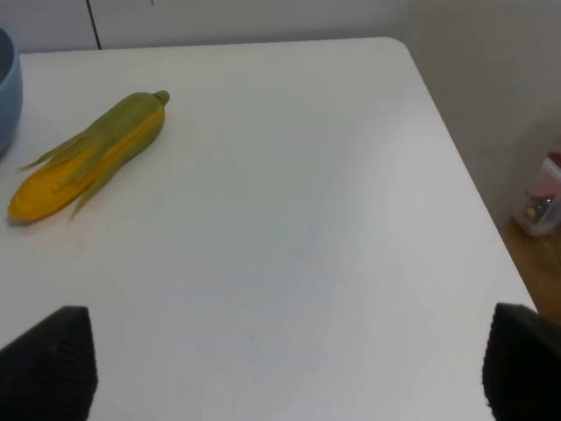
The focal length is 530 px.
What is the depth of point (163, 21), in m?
0.663
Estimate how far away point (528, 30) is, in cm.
73.9
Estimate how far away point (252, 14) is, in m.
0.672
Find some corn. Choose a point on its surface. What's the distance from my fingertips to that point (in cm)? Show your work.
Where the fingertips would meet: at (299, 349), depth ≈ 12.0 cm
Corn: at (88, 153), depth ≈ 48.7 cm
Forward = object depth − fingertip depth = 48.7 − 12.0 = 36.7 cm
Right of the fingertips ≈ -17.9 cm
Down from the fingertips ≈ -8.5 cm
Straight-line distance = √(forward² + right² + down²) = √(36.7² + (-17.9)² + (-8.5)²) = 41.7 cm
